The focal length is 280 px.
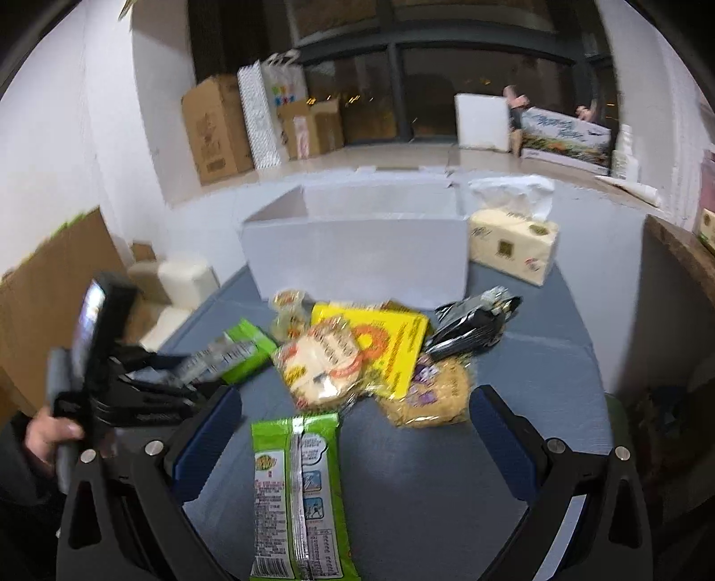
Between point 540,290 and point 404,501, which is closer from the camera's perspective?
point 404,501

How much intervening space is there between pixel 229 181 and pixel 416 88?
2.444 feet

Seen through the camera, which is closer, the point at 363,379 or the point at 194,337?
the point at 363,379

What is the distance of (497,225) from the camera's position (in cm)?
33.5

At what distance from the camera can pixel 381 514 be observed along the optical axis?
0.158 metres

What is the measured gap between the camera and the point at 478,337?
227mm

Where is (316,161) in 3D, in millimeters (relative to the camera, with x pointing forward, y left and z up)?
(704, 105, 424)

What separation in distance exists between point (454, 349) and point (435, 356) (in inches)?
0.71

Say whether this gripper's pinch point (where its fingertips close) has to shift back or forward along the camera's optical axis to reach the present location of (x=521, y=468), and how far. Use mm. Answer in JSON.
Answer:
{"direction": "back", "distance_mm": 68}

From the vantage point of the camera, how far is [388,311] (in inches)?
11.07

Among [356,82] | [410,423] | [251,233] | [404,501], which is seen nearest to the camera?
[404,501]

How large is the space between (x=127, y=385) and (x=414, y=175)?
21.28 inches

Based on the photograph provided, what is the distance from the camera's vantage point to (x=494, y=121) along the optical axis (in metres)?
0.592

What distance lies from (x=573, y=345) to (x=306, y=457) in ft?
1.000

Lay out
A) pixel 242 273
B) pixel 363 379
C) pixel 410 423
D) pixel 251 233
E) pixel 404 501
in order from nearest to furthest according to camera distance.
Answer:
pixel 404 501, pixel 410 423, pixel 363 379, pixel 251 233, pixel 242 273

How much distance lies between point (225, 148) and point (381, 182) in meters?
0.671

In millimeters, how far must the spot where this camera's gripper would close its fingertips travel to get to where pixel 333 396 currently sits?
98

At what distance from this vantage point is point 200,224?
2.495 feet

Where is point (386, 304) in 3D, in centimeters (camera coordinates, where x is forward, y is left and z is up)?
(30.8, -3.8, 0.6)

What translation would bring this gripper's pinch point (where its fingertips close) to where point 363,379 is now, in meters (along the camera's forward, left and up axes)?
(0.097, -0.008, -0.022)

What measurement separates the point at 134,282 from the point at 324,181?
3.589 feet

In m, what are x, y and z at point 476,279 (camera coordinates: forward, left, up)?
(0.364, -0.176, 0.043)

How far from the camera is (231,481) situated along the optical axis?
0.611ft

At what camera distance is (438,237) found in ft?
0.871

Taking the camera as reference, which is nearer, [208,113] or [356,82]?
[208,113]

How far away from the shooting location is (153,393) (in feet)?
0.565

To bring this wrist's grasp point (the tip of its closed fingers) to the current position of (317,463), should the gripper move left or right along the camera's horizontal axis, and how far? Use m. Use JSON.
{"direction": "left", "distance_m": 0.027}
